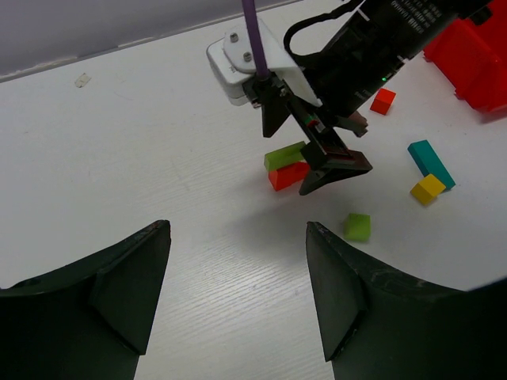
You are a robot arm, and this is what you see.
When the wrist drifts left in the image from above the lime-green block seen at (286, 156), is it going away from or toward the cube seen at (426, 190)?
away from

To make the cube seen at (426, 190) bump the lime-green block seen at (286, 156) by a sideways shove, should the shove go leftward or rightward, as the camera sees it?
leftward

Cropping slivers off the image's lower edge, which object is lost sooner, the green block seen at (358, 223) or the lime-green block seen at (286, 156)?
the green block

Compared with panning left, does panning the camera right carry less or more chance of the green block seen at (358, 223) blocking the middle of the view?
more

